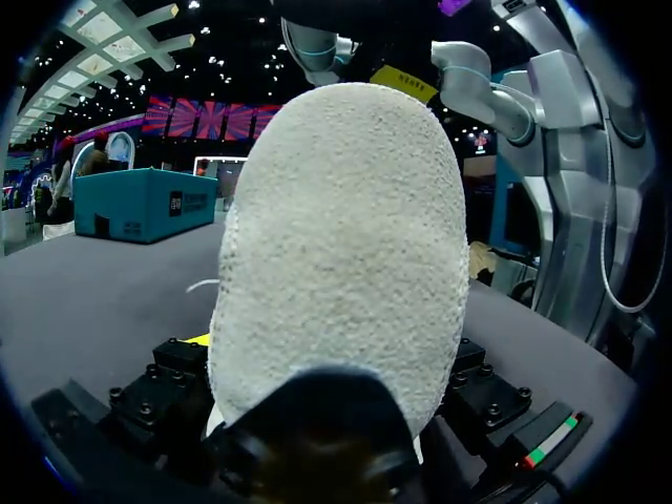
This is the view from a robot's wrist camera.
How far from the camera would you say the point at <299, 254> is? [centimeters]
Approx. 4.9 centimeters
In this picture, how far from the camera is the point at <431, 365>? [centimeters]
Approx. 4.7 centimeters
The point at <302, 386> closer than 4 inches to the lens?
Yes
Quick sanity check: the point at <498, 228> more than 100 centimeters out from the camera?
Yes
